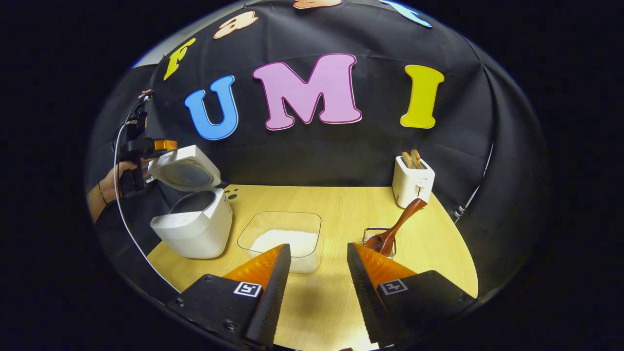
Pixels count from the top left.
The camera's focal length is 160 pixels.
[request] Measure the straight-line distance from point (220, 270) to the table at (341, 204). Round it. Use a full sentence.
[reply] As the crow flies, point (220, 270) to the table at (341, 204) is 20 in.
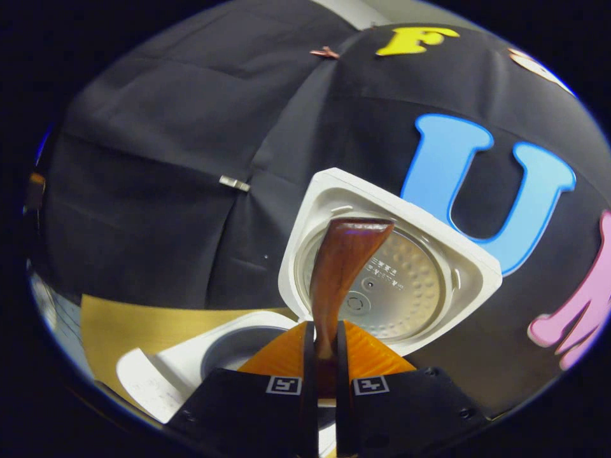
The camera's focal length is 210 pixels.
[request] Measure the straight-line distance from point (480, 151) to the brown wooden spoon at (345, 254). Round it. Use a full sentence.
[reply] As the crow flies, point (480, 151) to the brown wooden spoon at (345, 254) is 14 in.
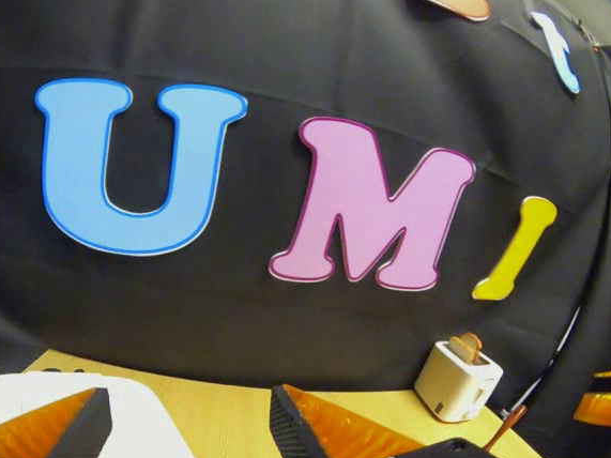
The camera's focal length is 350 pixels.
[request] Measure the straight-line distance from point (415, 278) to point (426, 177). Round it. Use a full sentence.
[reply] As the crow flies, point (415, 278) to point (426, 177) is 9 in.
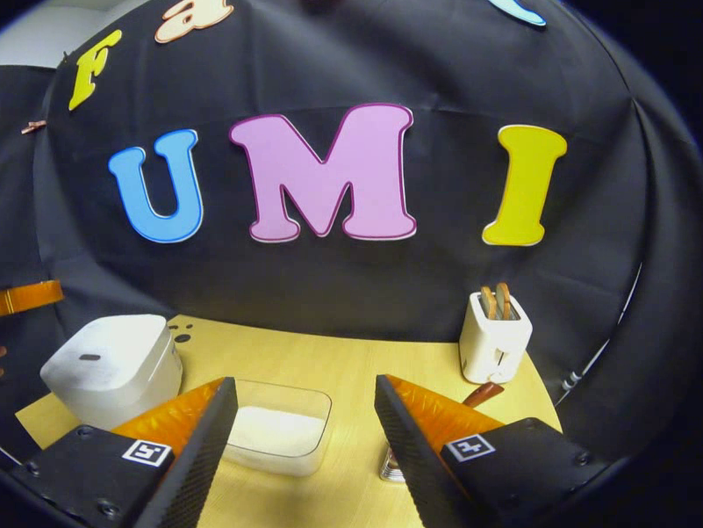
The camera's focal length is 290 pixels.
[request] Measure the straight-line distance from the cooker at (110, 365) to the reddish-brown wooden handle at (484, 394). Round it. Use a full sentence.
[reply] As the crow flies, the cooker at (110, 365) to the reddish-brown wooden handle at (484, 394) is 23 in.
